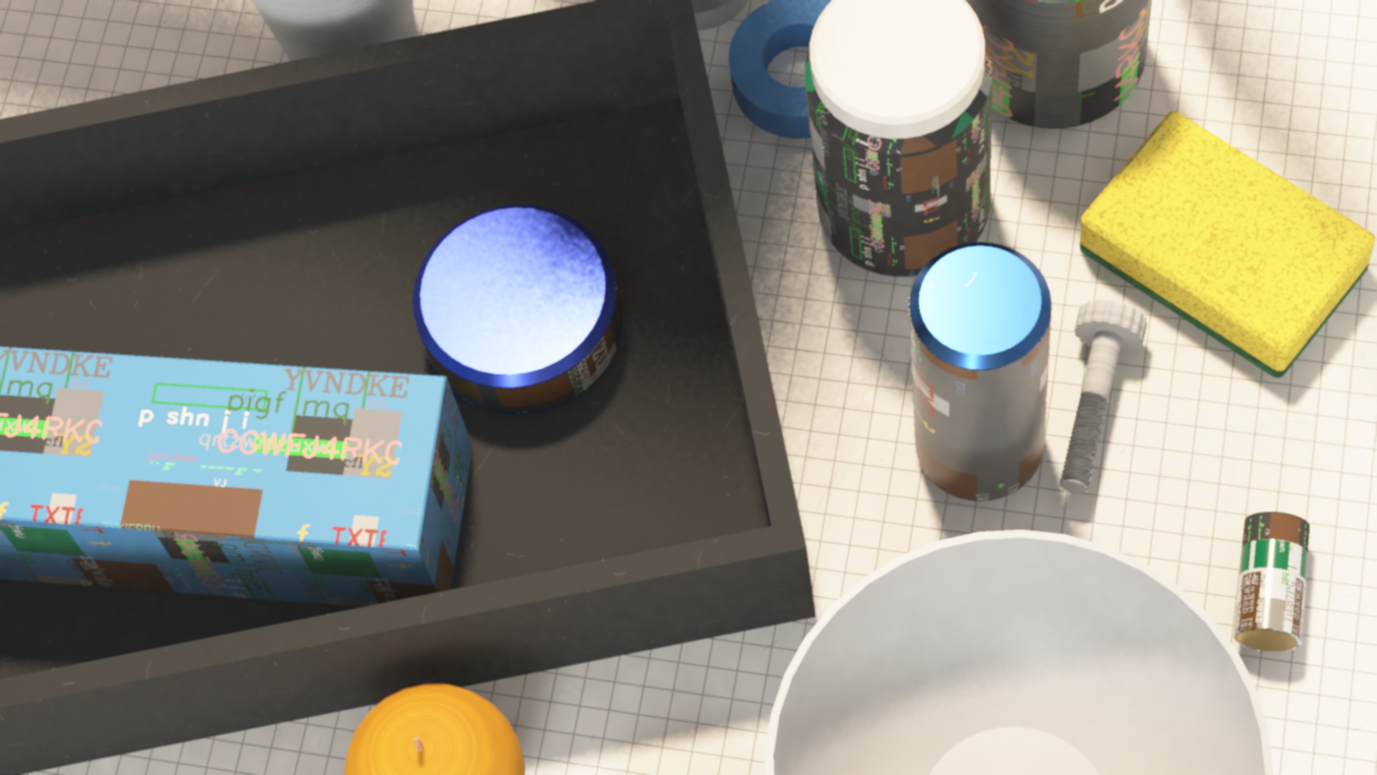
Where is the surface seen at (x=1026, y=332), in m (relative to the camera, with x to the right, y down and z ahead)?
(0.125, -0.020, 1.105)

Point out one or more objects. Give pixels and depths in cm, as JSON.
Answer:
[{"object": "bolt", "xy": [1107, 342], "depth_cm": 122.6}]

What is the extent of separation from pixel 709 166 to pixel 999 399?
0.545 feet

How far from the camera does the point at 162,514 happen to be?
117.1cm

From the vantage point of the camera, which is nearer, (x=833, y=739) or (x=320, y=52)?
(x=833, y=739)

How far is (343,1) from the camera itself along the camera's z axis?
1.258 meters

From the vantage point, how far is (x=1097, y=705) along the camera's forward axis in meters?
1.171

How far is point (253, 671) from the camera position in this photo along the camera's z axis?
115.3 cm

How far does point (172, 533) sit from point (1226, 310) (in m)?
0.432

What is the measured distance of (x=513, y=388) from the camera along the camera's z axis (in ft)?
4.024

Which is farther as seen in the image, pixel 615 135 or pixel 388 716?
pixel 615 135

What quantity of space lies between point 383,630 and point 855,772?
191 millimetres

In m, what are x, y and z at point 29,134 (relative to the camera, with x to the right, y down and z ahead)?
(-0.274, -0.105, 1.248)

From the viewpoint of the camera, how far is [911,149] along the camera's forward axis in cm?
116.6

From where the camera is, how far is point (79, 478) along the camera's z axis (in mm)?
1180

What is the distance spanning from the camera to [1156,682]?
3.790 feet

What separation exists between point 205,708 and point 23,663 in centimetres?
9.5
